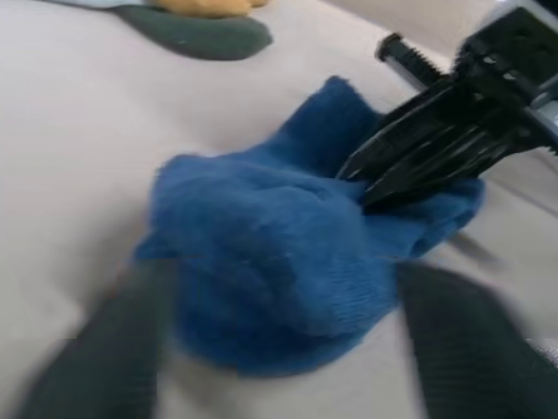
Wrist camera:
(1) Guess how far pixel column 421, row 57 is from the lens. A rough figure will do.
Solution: 9in
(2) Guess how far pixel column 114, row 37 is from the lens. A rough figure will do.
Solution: 10in
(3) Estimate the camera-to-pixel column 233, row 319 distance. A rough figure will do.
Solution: 5in
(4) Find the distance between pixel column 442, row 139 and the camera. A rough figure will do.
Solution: 8in
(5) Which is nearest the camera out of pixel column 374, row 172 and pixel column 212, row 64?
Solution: pixel column 374, row 172
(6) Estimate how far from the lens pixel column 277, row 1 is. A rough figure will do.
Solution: 15in
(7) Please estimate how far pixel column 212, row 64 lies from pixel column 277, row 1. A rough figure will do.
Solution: 5in
